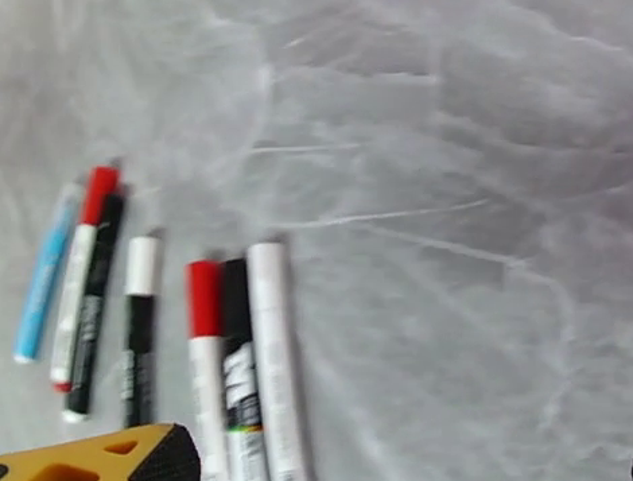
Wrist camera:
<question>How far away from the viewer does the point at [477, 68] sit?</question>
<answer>about 24.6 cm</answer>
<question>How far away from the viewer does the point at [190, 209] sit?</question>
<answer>about 31.1 cm</answer>
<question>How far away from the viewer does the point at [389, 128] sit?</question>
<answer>about 26.1 cm</answer>
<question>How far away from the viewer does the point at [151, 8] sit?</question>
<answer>about 37.5 cm</answer>
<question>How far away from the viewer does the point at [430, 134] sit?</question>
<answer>about 25.1 cm</answer>
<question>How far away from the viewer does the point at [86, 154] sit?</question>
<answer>about 37.2 cm</answer>
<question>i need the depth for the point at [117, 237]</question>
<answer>about 33.7 cm</answer>
